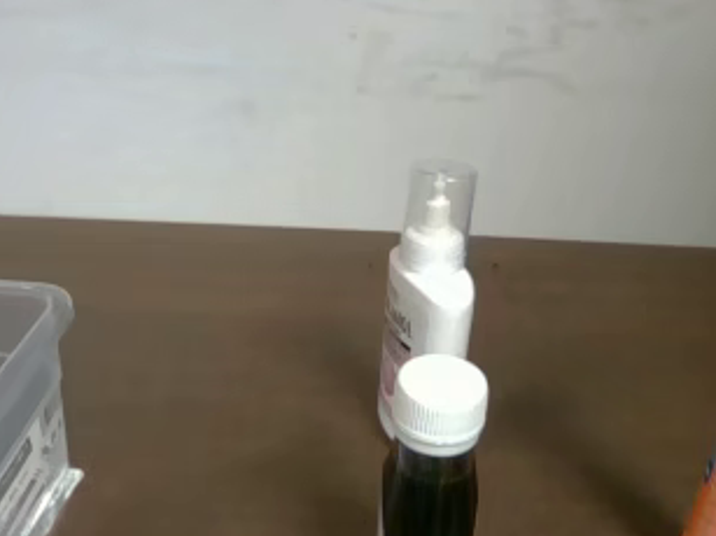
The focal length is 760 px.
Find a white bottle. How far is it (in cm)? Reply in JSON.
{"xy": [432, 290], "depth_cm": 33.7}
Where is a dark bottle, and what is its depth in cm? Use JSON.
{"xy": [427, 525], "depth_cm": 24.7}
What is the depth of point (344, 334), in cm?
48.3
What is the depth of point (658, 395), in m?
0.439
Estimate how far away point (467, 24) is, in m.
0.564
